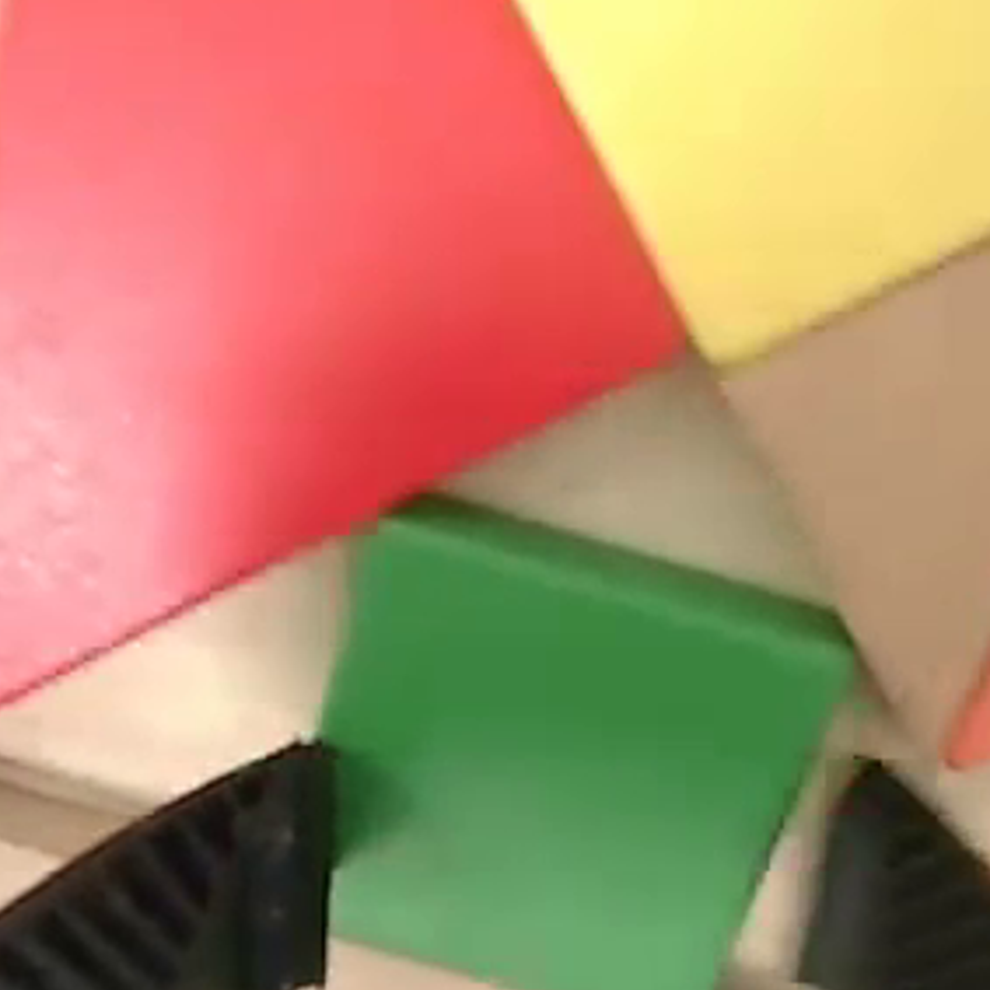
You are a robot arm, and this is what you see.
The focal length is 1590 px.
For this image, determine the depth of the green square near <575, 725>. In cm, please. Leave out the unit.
13.4
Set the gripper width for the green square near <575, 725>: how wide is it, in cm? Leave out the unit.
4.0
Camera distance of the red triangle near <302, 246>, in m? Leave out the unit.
0.121
